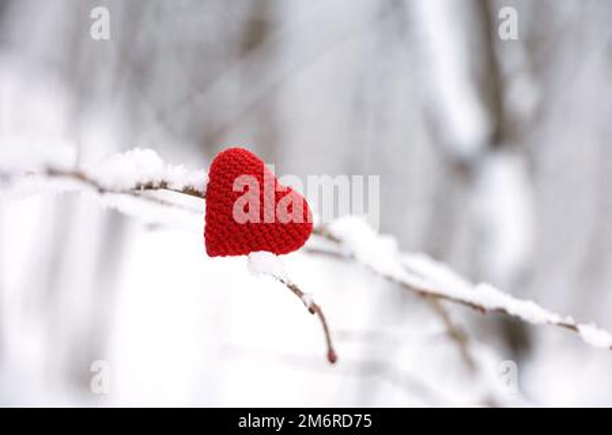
Q: How far into the scene is the knitted heart at pixel (252, 208), counting from the camera?
A: About 39.0 centimetres.
Q: Determine whether the spot at (215, 184) or the spot at (377, 256) is closer to the camera.
A: The spot at (215, 184).
Q: What distance is the thin twig at pixel (314, 311) from the camera at?
A: About 35.5 centimetres.
Q: In three-dimensional space, how far apart are the thin twig at pixel (314, 311) and the knitted heart at pixel (252, 208)?
A: About 6.8 centimetres.
Q: How much distance separates the camera from the spot at (219, 207)?
A: About 38.2 centimetres.
Q: I'm wondering how far the spot at (215, 184) is from the spot at (297, 230).
A: About 4.7 centimetres.
Q: Determine the distance from the spot at (377, 256) to the spot at (219, 207).
A: About 11.1 centimetres.
